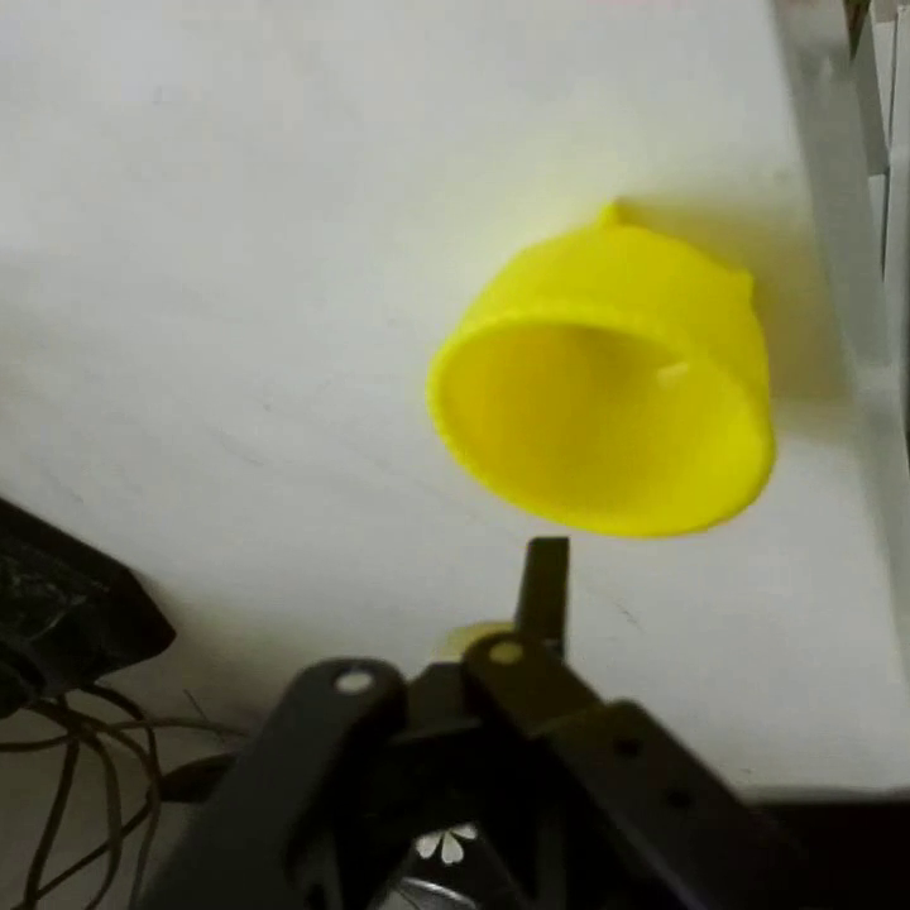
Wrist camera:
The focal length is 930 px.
Query: How wide is the bowl at (599, 392) where the fingers would close on it, in centimeters? Digits only.
Result: 5.5
Query: Report the depth value at the bowl at (599, 392). Answer in centimeters. Digits only.
Result: 17.9
